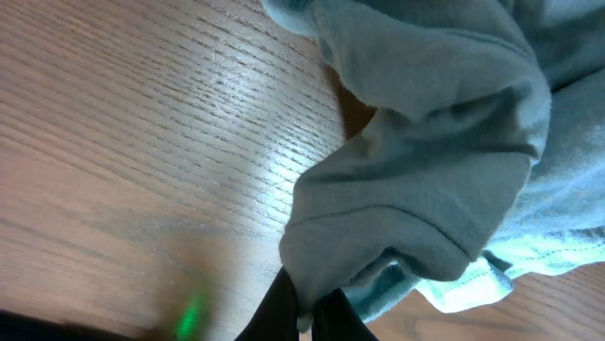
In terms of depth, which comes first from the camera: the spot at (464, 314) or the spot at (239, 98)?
the spot at (239, 98)

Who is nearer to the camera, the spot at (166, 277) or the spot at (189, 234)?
The spot at (189, 234) is closest.

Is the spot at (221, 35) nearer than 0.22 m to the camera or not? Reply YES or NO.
YES.

